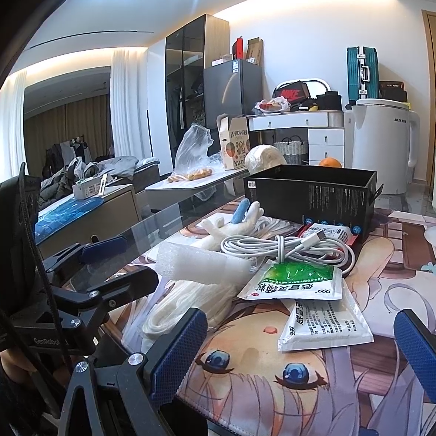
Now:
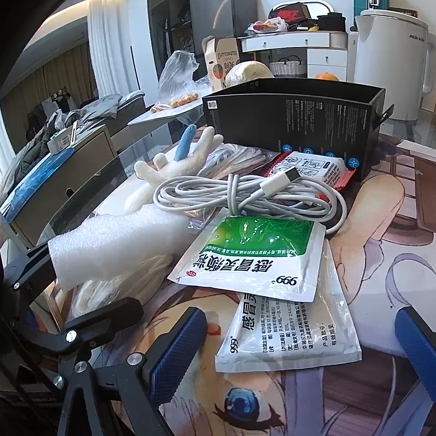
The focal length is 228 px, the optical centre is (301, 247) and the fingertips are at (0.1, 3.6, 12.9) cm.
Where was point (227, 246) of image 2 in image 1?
[279, 279]
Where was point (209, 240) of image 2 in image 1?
[264, 277]
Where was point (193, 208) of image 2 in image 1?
[253, 255]
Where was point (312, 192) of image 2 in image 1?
[333, 246]
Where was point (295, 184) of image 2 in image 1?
[322, 241]
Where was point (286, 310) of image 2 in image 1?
[322, 315]
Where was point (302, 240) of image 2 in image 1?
[329, 274]
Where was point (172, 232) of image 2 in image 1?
[243, 268]
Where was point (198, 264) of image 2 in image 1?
[259, 289]
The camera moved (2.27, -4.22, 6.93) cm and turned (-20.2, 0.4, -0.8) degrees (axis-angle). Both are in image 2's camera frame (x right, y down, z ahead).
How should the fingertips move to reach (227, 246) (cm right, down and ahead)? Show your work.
Match in image 1: (279, 279)
Lens distortion: small
With the camera's turn undone = (279, 279) rotated by (20.2, -0.4, 0.8) degrees = (277, 197)
Disparity in x = 277 − 227 = 50 px
Pixels from centre = 277 − 301 = -24 px
Depth = (focal length × move right − pixels from centre × move ahead) / disparity = (228 × 2.27 − (-24) × 6.93) / 50 = (517.56 − (-166.32)) / 50 = 683.88 / 50 = 13.7 cm
Right of the camera ≈ -4.6 cm
Down from the camera ≈ -0.1 cm
Offset = (right, down, depth) − fingertips = (-4.6, -0.1, 13.7) − (0.1, 3.6, 12.9) = (-4.7, -3.7, 0.8) cm
Would closing now pinch that exact spot? no
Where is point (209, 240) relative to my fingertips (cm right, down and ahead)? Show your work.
Match in image 1: (264, 277)
Lens distortion: too large to triangulate
Estimated depth ≈ 13.3 cm
Right of the camera ≈ -5.7 cm
Down from the camera ≈ -0.4 cm
Offset = (right, down, depth) − fingertips = (-5.7, -0.4, 13.3) − (0.1, 3.6, 12.9) = (-5.8, -4.0, 0.4) cm
Would closing now pinch that exact spot? no
